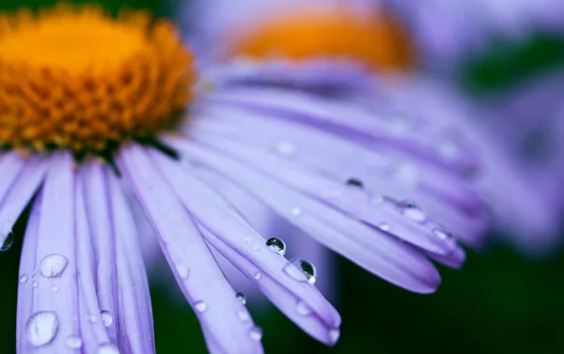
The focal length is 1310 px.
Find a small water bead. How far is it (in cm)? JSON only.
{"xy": [41, 328], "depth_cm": 6.0}
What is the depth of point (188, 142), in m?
0.081
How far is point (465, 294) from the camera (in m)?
0.104
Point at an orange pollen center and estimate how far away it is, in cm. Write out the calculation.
Pixel: (331, 39)
Endpoints: (239, 38), (410, 43)
Apparent size = sqrt((410 - 239)^2 + (43 - 38)^2) = 171 px
Physical size ≈ 1.6 cm
Depth = focal length * physical size / apparent size = 1310 * 1.6 / 171 = 12.3 cm
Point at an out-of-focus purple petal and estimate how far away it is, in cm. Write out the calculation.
Pixel: (328, 224)
Endpoints: (172, 140), (437, 284)
Apparent size = sqrt((437 - 172)^2 + (284 - 140)^2) = 302 px
Physical size ≈ 1.6 cm
Depth = focal length * physical size / apparent size = 1310 * 1.6 / 302 = 6.9 cm
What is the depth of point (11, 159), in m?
0.077
